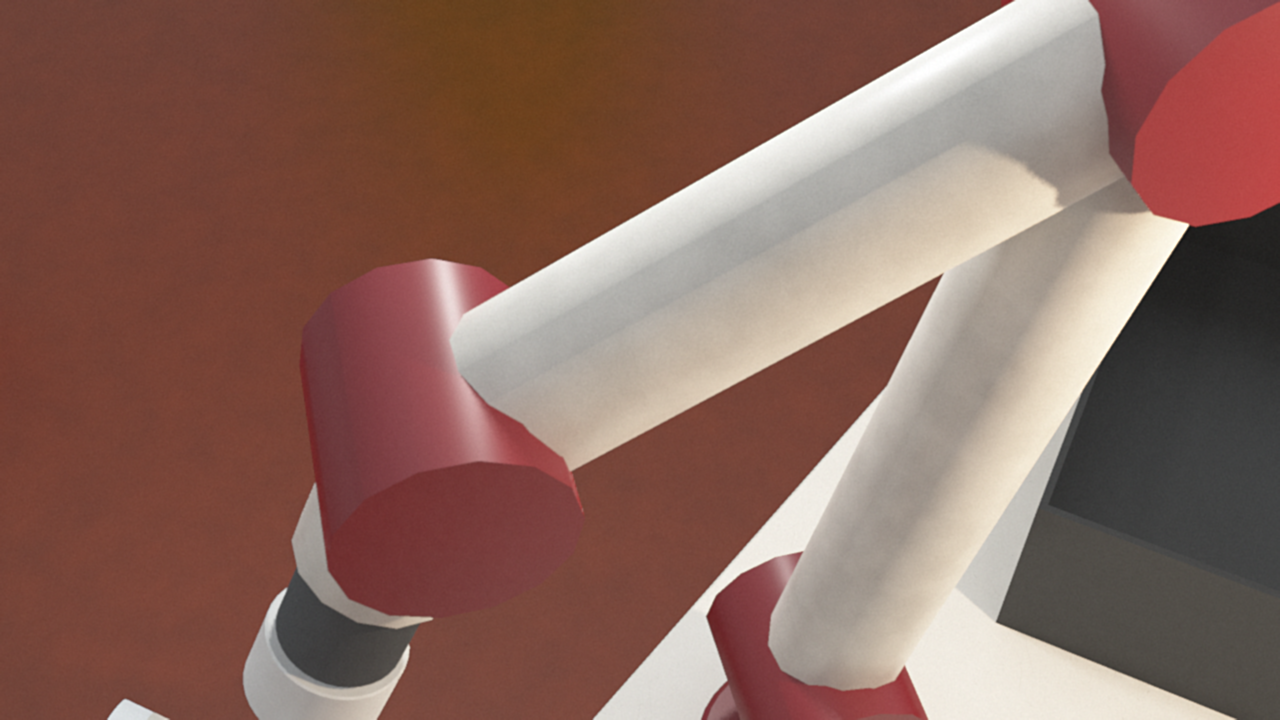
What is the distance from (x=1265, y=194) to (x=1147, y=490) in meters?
0.525

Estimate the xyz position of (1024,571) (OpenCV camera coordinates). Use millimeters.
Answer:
(224, 123, 831)

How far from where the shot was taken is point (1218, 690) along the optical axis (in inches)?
32.46

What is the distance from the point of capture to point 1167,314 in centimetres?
105.1

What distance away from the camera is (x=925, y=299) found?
6.610 feet

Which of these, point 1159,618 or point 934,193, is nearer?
point 934,193

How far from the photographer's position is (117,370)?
191.2 centimetres

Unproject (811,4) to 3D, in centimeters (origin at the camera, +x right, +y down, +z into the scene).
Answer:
(30.0, -62.2, 249.4)

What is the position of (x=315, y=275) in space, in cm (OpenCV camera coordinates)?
(-46.4, -12.1, 203.6)

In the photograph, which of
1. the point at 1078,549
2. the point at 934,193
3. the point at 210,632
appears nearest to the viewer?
the point at 934,193

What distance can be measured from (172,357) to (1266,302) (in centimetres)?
140.1

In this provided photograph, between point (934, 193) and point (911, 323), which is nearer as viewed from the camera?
point (934, 193)

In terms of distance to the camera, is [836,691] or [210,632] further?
[210,632]

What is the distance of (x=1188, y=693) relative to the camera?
0.839 m

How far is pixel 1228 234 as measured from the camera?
3.552 feet

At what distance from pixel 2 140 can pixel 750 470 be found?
1.305 meters

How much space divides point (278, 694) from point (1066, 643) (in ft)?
1.622

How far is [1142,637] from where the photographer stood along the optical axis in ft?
2.700

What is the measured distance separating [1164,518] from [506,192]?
1.392 m

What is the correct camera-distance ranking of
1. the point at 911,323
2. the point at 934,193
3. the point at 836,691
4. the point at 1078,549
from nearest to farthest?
1. the point at 934,193
2. the point at 836,691
3. the point at 1078,549
4. the point at 911,323

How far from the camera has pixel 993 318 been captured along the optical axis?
51.7 cm

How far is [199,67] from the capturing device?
7.736 feet

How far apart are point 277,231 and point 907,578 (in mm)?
1644
